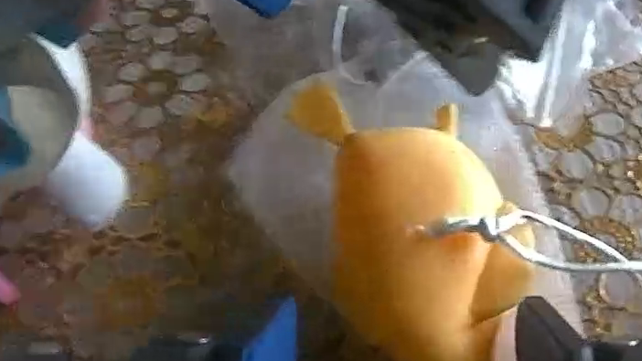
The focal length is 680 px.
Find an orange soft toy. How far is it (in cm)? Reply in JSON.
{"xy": [423, 296], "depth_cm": 14.9}
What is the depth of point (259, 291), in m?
0.19
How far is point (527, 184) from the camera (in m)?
0.19
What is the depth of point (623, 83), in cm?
23.7
